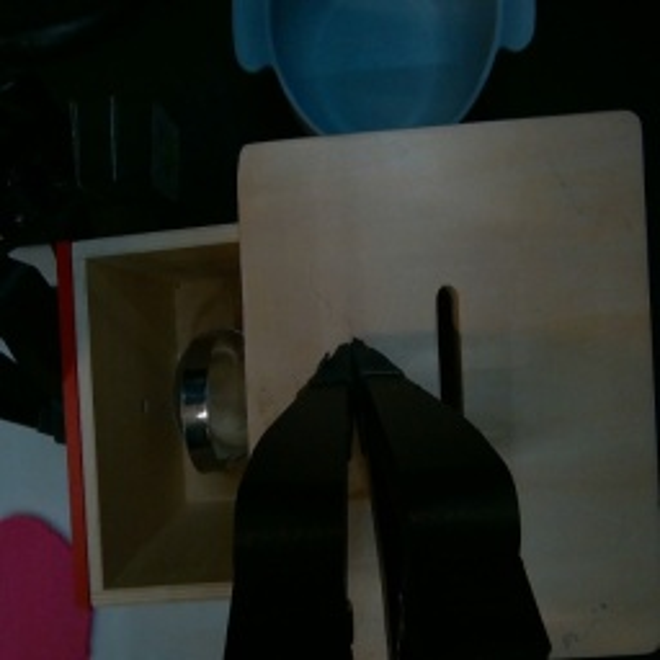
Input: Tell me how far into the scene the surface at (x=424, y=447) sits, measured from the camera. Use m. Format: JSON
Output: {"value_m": 0.083}
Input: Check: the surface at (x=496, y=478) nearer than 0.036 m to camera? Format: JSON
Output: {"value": false}
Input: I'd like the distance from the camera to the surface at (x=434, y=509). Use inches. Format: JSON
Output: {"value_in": 2.8}
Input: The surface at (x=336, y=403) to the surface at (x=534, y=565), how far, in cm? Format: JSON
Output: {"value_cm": 9.1}
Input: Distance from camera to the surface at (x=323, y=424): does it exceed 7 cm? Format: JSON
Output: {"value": true}
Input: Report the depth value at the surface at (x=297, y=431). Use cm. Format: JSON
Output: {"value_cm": 9.1}
